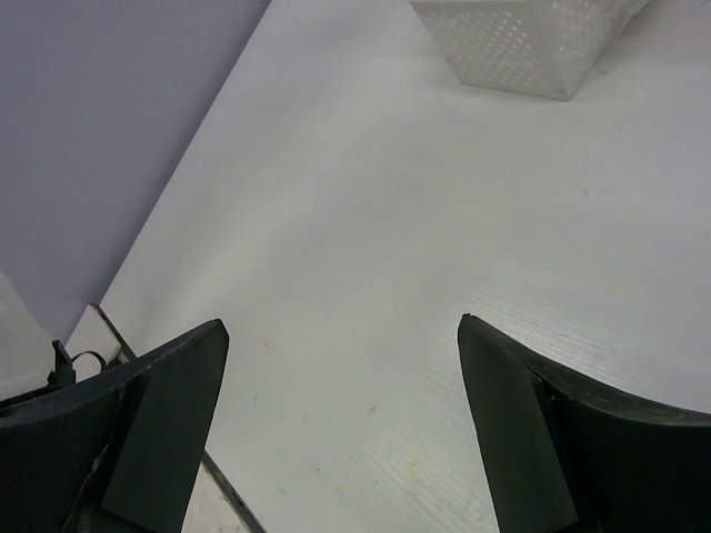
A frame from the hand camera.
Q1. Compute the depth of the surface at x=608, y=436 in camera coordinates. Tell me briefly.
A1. The surface at x=608, y=436 has a depth from the camera of 0.061 m.

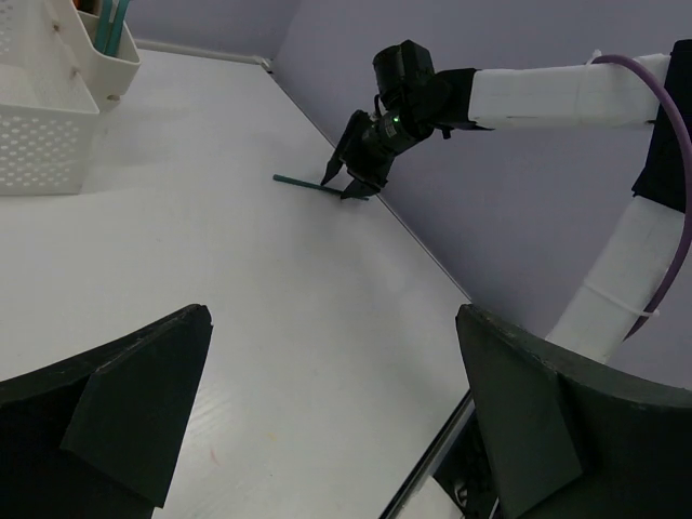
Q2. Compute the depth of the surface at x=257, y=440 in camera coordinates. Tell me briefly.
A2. The surface at x=257, y=440 has a depth from the camera of 0.369 m.

